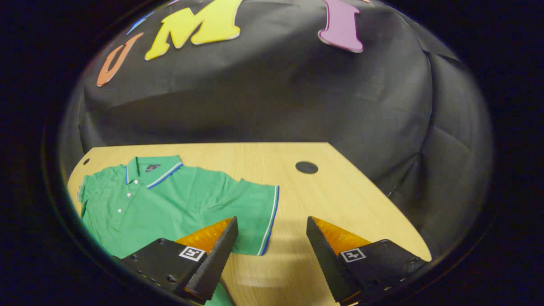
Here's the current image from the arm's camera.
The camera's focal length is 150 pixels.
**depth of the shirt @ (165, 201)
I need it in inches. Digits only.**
7.2

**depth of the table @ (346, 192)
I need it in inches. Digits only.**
10.0

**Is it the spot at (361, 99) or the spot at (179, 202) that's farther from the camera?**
spot at (361, 99)

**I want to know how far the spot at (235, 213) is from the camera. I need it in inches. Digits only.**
7.6

